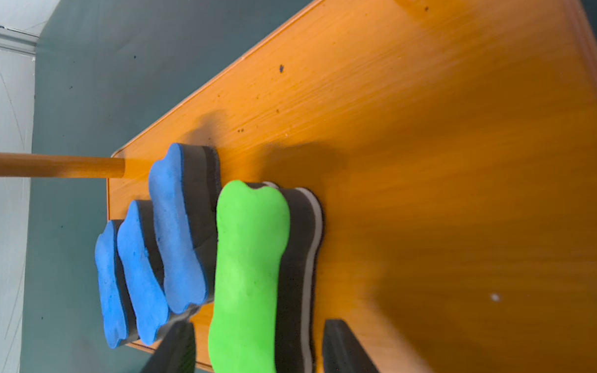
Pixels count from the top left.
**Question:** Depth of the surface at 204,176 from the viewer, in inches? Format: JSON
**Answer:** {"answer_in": 6.2}

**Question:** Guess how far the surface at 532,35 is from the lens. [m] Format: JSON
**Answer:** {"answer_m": 0.093}

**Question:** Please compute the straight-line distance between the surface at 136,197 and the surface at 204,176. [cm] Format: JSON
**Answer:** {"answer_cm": 10.6}

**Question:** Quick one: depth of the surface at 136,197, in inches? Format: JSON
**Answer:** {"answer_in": 9.2}

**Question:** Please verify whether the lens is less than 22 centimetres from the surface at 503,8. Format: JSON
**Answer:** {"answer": true}

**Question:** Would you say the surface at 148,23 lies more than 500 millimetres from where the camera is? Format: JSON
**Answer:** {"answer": false}

